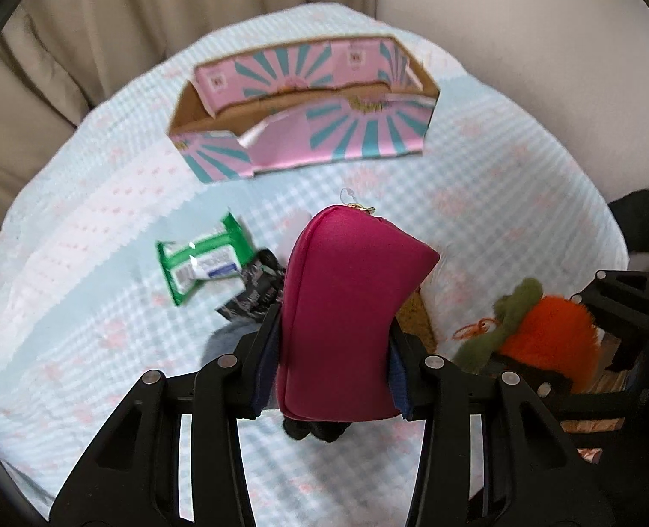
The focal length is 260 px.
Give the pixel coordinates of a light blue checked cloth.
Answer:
(96, 326)

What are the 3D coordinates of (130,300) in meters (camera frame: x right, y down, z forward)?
(-0.261, 0.053, 0.284)

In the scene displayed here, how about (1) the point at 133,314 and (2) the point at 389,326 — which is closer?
(2) the point at 389,326

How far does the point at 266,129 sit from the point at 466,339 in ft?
0.991

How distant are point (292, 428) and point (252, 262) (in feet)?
0.507

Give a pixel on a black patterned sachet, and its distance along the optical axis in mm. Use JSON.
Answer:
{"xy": [254, 295], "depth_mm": 235}

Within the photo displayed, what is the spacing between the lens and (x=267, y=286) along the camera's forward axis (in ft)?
0.769

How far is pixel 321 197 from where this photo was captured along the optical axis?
310 millimetres

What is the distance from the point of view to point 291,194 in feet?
1.036

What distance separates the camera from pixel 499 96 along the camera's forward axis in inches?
14.75

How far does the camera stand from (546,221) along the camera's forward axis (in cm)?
25.2

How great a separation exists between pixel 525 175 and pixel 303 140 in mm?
317

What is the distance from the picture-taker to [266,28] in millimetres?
487

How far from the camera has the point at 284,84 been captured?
0.348m

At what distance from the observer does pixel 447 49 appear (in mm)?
536

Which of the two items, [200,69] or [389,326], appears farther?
[200,69]

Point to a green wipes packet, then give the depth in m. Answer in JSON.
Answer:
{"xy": [199, 257], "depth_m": 0.258}

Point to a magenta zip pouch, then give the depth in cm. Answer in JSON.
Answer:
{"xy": [343, 308], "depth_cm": 10.1}

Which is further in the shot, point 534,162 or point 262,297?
point 534,162

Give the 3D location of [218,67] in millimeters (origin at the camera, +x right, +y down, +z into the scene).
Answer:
(-165, -294, 296)

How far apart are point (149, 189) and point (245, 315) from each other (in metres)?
0.280
